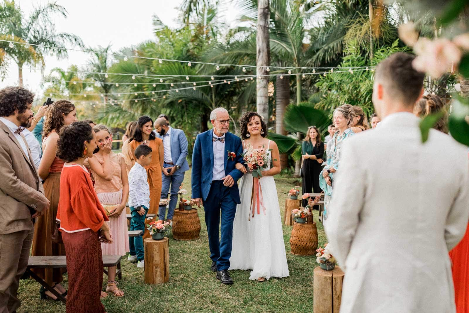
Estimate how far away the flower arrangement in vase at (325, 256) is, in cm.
382.0
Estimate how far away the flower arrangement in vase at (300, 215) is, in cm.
593.0
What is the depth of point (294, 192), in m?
8.109
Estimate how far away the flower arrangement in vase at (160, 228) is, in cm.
484.8
